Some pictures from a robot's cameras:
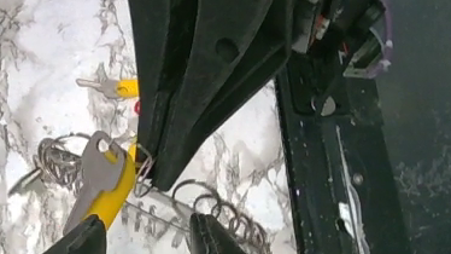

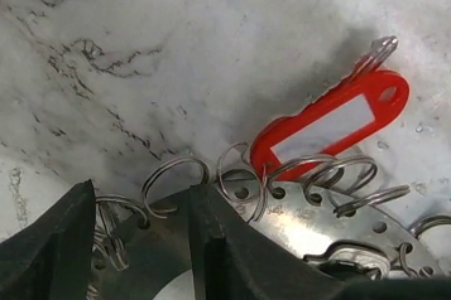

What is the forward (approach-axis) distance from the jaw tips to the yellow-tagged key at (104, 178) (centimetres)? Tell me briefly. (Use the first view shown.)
Around 4.2 centimeters forward.
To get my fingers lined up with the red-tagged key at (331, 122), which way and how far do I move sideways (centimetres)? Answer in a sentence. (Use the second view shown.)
It's 5.7 centimeters right.
